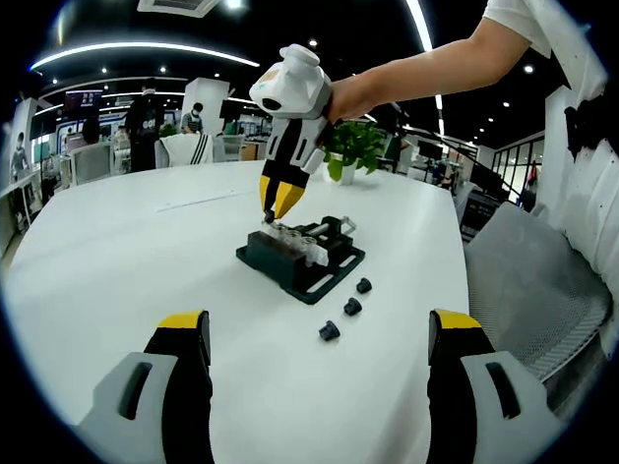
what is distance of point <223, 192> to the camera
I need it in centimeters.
roughly 55.7 cm

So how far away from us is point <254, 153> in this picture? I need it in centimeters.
roughly 443.9 cm

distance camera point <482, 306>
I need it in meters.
roughly 0.220 m

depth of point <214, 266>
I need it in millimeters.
roughly 252 mm

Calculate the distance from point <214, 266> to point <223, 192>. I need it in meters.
roughly 0.366 m

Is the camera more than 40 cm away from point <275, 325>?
no

